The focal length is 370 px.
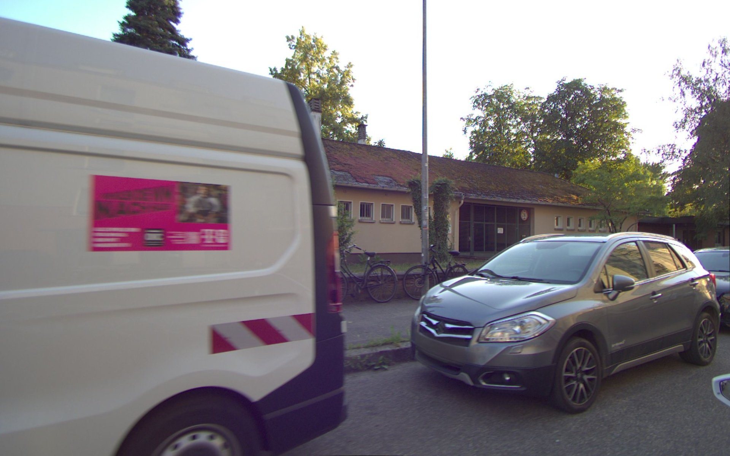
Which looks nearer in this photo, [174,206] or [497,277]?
[174,206]

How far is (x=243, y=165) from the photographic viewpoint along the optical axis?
2.08 m

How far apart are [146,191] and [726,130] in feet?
90.9

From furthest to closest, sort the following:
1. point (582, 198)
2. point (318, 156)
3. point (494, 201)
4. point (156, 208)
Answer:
point (582, 198), point (494, 201), point (318, 156), point (156, 208)

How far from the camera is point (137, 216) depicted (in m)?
1.77

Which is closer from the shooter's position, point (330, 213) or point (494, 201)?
point (330, 213)

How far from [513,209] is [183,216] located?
23.8 m

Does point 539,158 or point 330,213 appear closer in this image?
point 330,213

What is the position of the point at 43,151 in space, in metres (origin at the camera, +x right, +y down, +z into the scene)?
(-1.41, -0.33, 1.63)

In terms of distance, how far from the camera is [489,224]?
24.9 metres

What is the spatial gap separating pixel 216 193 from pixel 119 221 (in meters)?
0.45

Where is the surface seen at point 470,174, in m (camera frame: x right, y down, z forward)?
(6.15, -3.23, 22.38)

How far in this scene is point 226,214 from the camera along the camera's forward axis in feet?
6.59

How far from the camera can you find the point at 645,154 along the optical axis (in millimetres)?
25647

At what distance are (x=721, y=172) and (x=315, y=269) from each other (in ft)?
88.4

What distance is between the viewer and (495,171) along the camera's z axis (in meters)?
25.3

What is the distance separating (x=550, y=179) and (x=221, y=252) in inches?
1162

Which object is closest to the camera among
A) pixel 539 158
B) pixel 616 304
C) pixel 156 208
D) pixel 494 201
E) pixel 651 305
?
pixel 156 208

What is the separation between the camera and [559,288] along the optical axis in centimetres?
331

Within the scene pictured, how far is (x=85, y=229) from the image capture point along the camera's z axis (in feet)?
5.41

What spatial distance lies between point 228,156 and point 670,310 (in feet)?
15.9

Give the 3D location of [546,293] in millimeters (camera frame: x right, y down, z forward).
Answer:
(1603, 540, 3353)

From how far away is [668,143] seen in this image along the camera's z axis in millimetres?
23507
